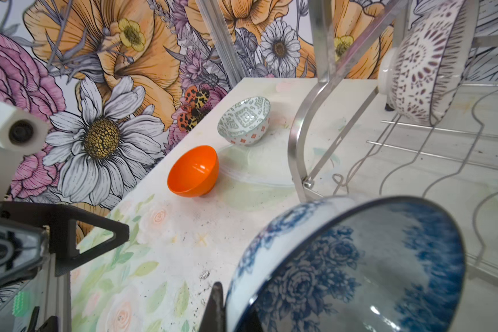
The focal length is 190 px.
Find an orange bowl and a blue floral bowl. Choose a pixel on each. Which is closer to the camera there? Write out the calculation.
Orange bowl: at (194, 173), depth ≈ 41.2 cm
Blue floral bowl: at (351, 272), depth ≈ 12.0 cm
Depths: 12.0 < 41.2
Closer: blue floral bowl
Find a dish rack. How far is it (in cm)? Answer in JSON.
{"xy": [446, 162], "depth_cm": 23.8}
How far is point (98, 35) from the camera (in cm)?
44.2
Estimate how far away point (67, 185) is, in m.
0.506
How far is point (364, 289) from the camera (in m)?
0.117
